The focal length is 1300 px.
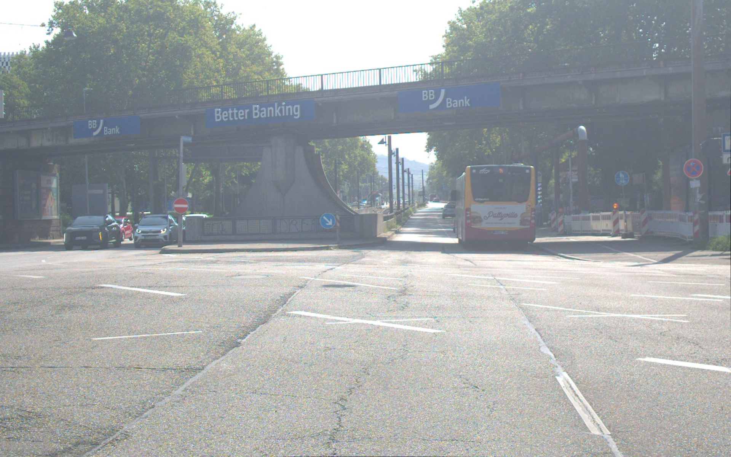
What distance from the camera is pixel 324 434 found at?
8.67 meters

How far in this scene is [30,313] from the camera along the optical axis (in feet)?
55.2

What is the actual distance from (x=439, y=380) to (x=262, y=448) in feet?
10.2

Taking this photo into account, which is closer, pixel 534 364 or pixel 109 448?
pixel 109 448

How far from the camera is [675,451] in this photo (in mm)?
8015

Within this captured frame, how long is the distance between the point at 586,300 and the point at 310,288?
4459 mm

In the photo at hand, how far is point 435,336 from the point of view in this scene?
14182 mm

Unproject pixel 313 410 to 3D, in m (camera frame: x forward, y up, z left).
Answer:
(9.58, -1.36, 0.37)

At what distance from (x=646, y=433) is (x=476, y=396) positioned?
190 centimetres

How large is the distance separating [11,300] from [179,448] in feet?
37.7

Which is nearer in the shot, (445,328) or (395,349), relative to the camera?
(395,349)

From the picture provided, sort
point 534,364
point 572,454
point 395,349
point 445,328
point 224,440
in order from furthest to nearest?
point 445,328 → point 395,349 → point 534,364 → point 224,440 → point 572,454

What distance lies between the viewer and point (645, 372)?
11.6 metres

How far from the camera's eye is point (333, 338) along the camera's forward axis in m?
14.1

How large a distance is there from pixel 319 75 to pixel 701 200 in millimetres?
17596

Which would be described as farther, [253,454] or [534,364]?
[534,364]

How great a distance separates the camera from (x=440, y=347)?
1329 cm

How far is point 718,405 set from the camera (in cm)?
977

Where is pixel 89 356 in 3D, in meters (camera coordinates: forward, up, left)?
(12.55, -1.27, 2.63)

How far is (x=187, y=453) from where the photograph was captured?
8022 mm

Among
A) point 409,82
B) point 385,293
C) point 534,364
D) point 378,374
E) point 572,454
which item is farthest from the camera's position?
point 409,82

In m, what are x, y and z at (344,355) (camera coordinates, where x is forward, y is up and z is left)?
(12.61, -1.27, 0.18)

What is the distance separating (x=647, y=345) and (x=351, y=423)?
5.32 metres
